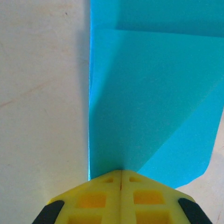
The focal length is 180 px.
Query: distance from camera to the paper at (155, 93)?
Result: I'd say 8.2 centimeters.
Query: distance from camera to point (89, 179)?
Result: I'd say 8.5 centimeters.
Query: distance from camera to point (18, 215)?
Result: I'd say 7.3 centimeters.
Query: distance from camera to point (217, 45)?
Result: I'd say 9.1 centimeters.
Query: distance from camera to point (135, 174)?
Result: I'd say 8.3 centimeters.
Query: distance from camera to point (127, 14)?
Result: I'd say 6.3 centimeters.
